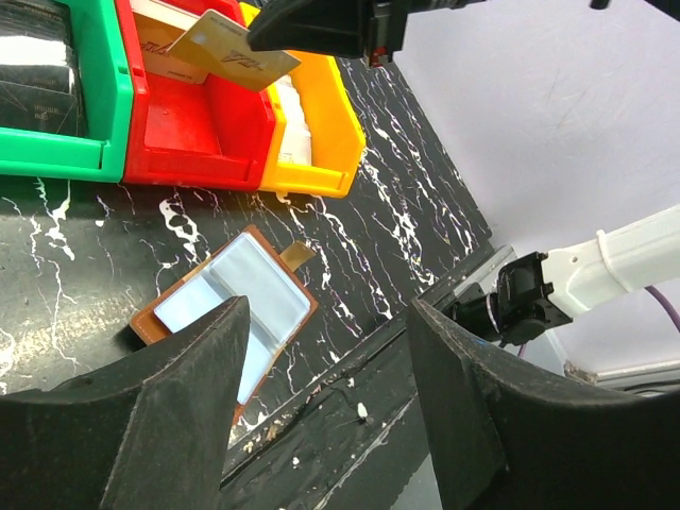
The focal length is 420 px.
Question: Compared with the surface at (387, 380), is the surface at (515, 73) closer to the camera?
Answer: no

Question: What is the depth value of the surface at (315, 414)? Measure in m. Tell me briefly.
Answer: 0.377 m from the camera.

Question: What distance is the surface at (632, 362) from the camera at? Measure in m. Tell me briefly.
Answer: 0.712 m or so.

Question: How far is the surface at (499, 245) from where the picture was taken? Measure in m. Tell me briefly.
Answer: The depth is 0.780 m.

